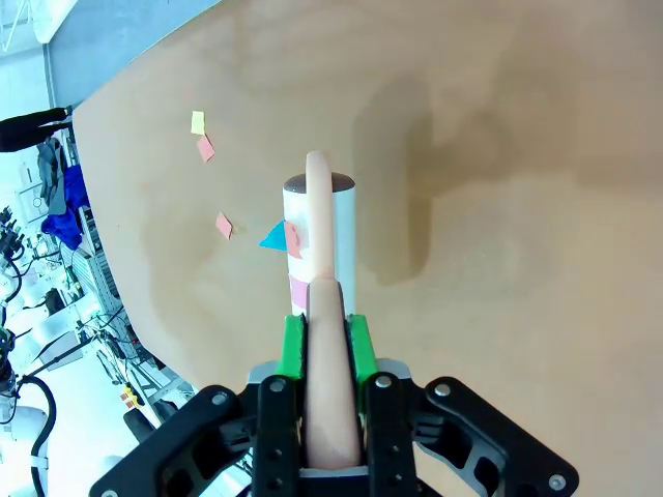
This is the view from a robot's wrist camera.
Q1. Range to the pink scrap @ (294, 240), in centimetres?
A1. Approximately 18.1 cm.

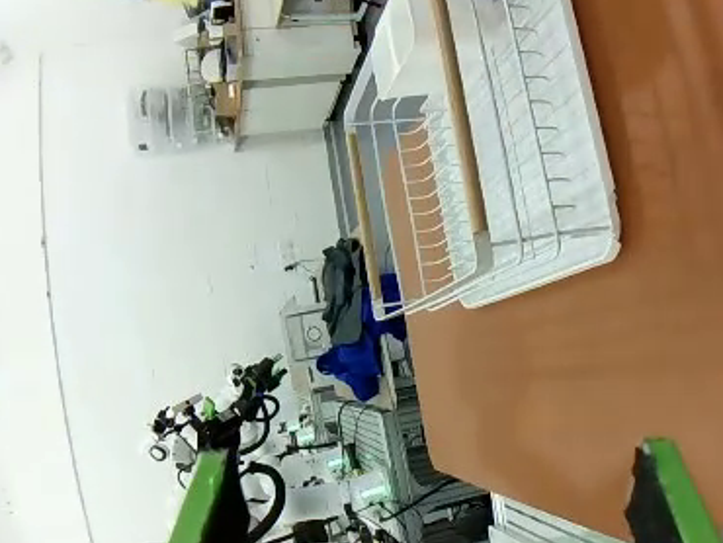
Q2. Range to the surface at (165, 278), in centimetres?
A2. Approximately 528.2 cm.

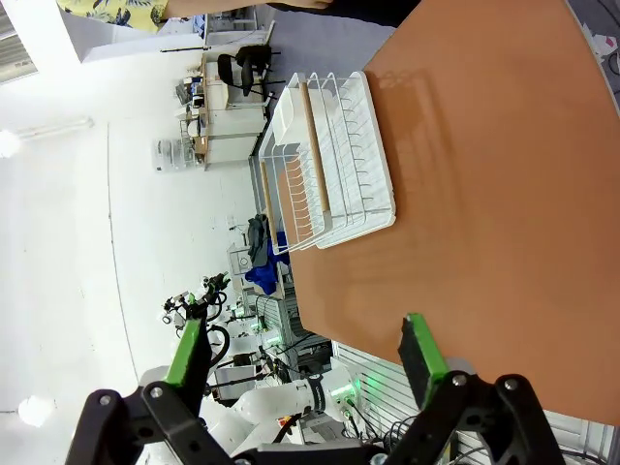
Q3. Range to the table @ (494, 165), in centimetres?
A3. Approximately 39.2 cm.

